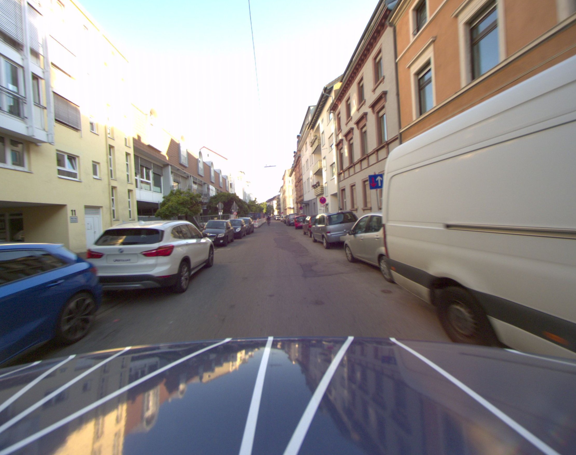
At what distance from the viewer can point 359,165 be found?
1635 centimetres

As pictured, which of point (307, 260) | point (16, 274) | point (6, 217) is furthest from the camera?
point (6, 217)

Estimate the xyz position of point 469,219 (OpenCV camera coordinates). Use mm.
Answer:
(1705, -83, 2375)

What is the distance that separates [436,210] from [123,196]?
1916cm

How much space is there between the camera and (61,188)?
11.1 m

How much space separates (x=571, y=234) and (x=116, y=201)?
19.6 m

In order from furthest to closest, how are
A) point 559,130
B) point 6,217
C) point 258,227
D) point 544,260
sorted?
point 258,227 → point 6,217 → point 544,260 → point 559,130

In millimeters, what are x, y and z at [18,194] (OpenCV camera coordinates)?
(-11388, -1393, 9116)

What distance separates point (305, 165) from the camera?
39138 millimetres

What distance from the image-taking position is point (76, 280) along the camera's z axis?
320 centimetres

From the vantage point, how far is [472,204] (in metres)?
2.35

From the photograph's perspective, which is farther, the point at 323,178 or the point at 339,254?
the point at 323,178

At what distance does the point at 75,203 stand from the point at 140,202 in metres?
10.1

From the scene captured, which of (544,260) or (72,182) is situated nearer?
(544,260)

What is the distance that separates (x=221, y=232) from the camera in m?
13.2

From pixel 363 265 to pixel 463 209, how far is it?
4.46 meters

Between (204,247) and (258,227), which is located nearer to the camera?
(204,247)

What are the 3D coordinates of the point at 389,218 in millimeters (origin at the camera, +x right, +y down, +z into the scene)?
(1553, -149, 3792)

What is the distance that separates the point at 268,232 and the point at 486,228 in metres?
22.1

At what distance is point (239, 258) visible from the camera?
9750mm

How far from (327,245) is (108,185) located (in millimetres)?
14457

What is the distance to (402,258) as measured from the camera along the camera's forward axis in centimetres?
350

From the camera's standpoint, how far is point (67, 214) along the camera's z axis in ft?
37.7
